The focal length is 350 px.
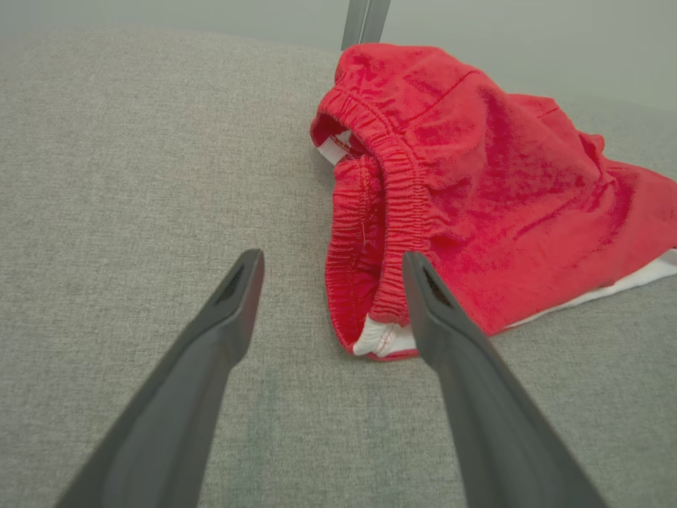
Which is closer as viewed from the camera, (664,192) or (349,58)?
(349,58)

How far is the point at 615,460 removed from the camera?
179 mm

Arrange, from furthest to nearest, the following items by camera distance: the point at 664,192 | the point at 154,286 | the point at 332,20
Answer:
the point at 332,20
the point at 664,192
the point at 154,286

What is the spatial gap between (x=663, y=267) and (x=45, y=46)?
55.2 centimetres

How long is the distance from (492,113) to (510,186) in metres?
0.047

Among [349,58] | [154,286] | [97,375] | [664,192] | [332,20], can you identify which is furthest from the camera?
[332,20]

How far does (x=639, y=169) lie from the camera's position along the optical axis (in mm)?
288

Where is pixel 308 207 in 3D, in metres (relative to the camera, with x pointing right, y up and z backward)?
(-0.019, 0.030, -0.219)

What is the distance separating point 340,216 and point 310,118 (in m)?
0.147

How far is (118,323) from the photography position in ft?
0.525

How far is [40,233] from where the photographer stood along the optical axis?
0.176 m

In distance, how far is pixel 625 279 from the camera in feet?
0.771

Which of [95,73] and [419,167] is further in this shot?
[95,73]

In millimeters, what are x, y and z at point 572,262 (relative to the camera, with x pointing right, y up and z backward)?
(138, -5, -208)

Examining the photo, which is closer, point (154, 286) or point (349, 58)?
point (154, 286)

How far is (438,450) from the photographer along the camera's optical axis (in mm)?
163

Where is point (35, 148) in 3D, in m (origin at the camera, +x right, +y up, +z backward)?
(-0.199, 0.069, -0.210)

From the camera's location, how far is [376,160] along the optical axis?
16.9 centimetres

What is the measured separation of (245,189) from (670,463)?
0.285 meters

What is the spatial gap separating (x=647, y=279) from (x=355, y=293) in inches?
8.46

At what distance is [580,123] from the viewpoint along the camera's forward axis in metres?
0.370

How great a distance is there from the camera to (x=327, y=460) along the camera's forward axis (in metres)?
0.152

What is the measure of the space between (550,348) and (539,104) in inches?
6.44
